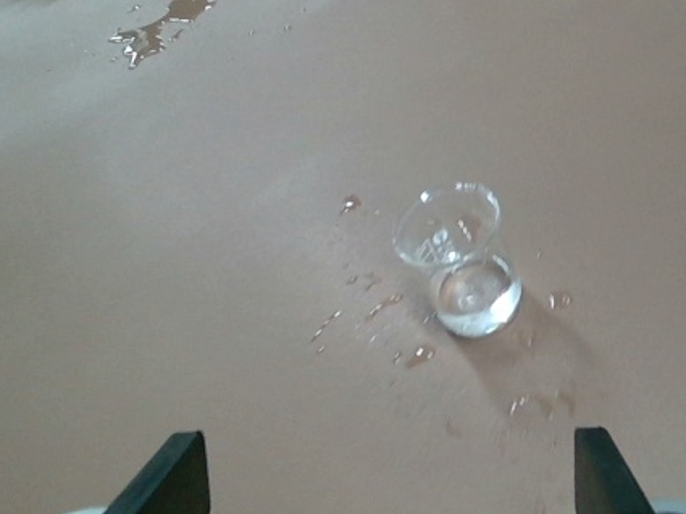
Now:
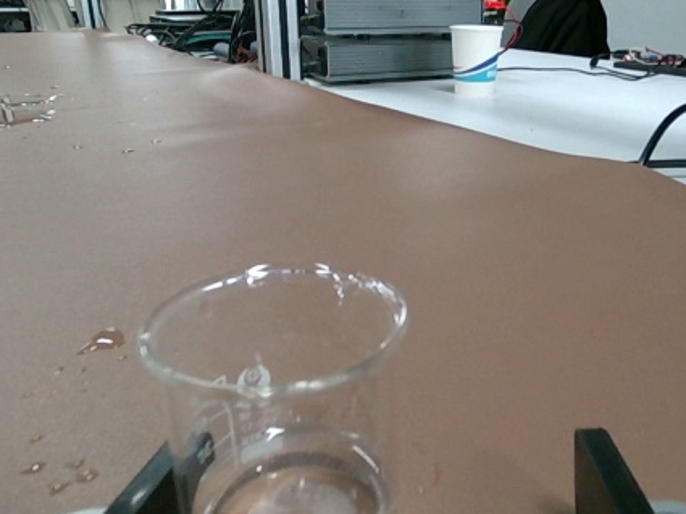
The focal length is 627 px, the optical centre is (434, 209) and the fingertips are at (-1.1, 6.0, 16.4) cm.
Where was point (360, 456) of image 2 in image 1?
[497, 261]
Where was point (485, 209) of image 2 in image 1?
[569, 33]
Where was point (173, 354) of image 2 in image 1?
[405, 242]
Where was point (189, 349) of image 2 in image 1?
[410, 235]
